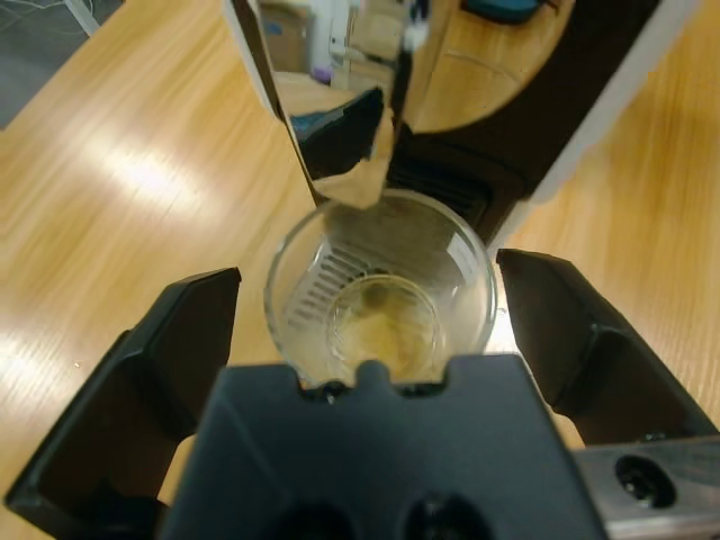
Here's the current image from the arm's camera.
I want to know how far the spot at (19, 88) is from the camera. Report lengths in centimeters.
137.4 centimeters
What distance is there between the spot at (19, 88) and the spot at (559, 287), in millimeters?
2218 millimeters
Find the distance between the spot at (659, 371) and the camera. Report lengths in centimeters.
6.4 centimeters
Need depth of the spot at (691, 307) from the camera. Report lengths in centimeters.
20.4 centimeters
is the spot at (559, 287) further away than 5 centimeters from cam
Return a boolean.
true
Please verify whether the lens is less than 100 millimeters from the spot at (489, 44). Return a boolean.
true
